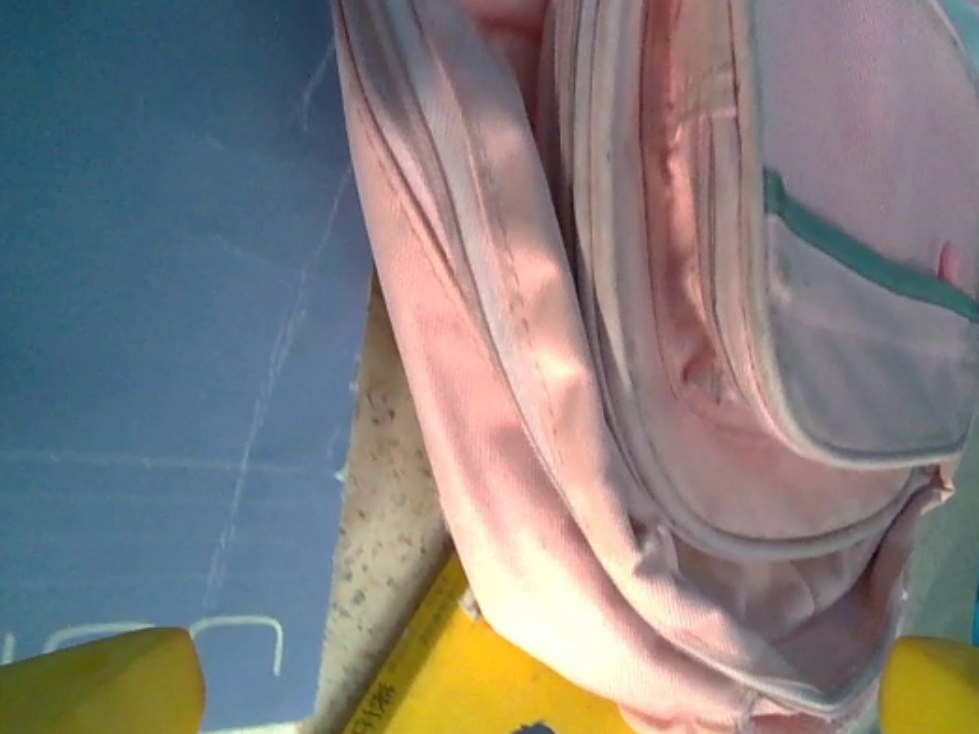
Should a planner that only sees the right half of the picture be able to grasp the backpack at pixel [688, 202]?
yes
Pushing it toward the image centre, which direction does the backpack at pixel [688, 202] go: left or right?
left
Which way should the camera pan to bring the blue book at pixel [152, 256] to the middle of the frame: left or right?
left
If the blue book at pixel [152, 256] switched sides relative to the gripper, would it end up on the camera's right?
yes
